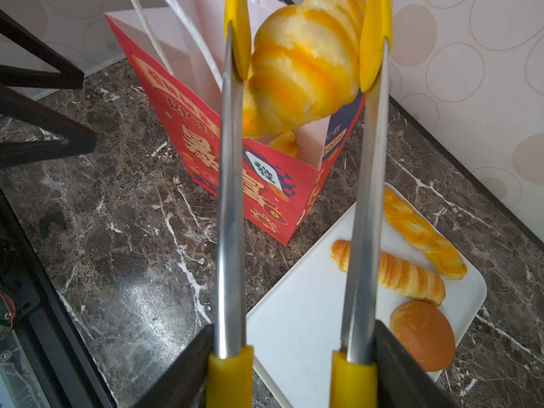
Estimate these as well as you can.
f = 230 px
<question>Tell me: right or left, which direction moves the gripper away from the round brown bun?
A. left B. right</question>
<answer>A</answer>
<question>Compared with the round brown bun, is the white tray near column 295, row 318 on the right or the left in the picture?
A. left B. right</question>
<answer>A</answer>
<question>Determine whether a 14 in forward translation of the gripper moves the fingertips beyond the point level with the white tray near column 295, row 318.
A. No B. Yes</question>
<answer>B</answer>
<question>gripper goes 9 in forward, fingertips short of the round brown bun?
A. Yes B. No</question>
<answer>B</answer>
